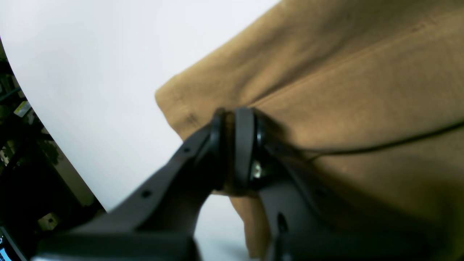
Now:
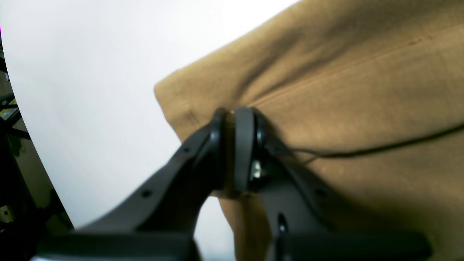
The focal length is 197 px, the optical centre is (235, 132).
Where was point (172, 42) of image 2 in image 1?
out of view
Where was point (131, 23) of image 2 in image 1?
out of view
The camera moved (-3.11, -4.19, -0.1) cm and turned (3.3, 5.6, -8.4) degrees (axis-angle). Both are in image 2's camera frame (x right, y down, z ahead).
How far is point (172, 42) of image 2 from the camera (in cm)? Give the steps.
In image 1: out of view, so can't triangulate
Depth ≈ 12.6 cm
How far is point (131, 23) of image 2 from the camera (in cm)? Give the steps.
In image 1: out of view, so can't triangulate
Depth ≈ 13.5 cm
